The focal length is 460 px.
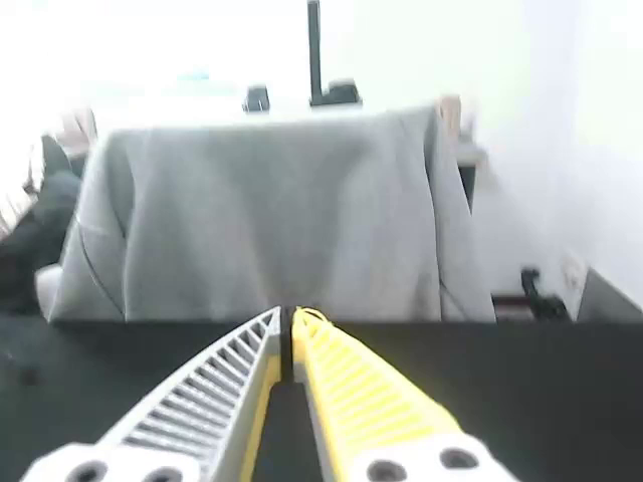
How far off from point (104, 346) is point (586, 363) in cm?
53.4

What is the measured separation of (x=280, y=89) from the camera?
1.658 m

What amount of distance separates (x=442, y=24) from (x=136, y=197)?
1274mm

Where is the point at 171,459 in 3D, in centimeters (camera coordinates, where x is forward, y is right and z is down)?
(6.9, -2.1, 3.3)

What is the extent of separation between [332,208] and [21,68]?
1756 millimetres

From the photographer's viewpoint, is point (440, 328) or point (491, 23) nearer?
point (440, 328)

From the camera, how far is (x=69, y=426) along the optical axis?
43.6 cm

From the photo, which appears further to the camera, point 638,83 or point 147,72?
point 147,72

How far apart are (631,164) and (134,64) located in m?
1.642

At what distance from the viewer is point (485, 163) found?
160.2 centimetres

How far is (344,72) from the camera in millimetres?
1578

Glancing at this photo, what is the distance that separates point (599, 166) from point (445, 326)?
1.085m

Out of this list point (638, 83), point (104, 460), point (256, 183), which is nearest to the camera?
point (104, 460)

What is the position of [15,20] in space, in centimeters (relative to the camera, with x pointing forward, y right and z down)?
(171.7, -111.4, -81.2)

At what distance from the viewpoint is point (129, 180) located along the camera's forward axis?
1.967 ft

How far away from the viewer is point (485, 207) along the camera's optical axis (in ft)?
5.441

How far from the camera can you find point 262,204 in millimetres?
589

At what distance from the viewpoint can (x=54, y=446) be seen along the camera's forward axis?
414 millimetres

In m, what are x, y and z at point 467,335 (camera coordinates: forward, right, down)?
(0.512, 0.175, 0.112)

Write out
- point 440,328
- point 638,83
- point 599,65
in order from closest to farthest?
point 440,328
point 638,83
point 599,65

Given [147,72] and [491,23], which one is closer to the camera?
[491,23]

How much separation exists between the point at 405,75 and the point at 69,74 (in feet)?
4.124

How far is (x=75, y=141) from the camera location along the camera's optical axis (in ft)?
6.025
